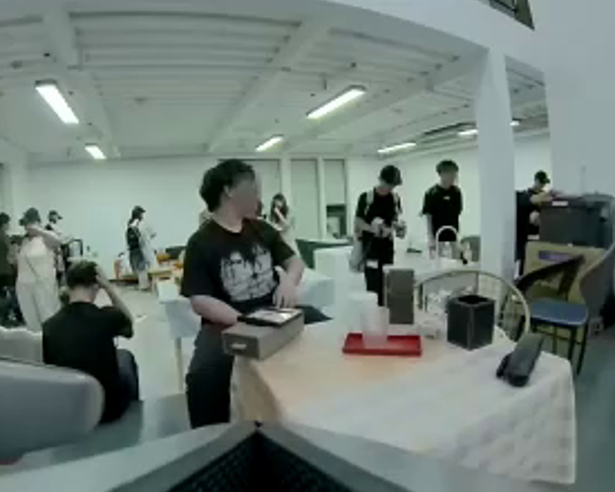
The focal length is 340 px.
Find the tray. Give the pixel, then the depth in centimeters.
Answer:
[383, 345], 83.2 centimeters

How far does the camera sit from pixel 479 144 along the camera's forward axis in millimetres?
2896

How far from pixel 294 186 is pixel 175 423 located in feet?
14.867

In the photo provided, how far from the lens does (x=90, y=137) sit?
4.270 metres

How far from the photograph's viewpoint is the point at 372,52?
316.5 centimetres

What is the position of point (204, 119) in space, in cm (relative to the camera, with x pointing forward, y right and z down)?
(460.5, -147.1, -185.8)

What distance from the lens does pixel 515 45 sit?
2.794m

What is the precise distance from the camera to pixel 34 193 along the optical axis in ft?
14.219

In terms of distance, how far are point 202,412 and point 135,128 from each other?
4653 mm

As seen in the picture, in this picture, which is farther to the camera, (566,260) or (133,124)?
(133,124)

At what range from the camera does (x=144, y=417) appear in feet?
5.171

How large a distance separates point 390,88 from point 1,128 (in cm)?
528.0

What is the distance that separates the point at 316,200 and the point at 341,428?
17.551ft

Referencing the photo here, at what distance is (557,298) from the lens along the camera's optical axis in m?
1.987

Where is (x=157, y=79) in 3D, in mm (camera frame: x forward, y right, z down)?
(3111, -1530, -1764)

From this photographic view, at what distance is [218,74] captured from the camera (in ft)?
10.703

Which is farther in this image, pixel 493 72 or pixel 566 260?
pixel 493 72

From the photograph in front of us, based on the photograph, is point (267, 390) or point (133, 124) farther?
point (133, 124)
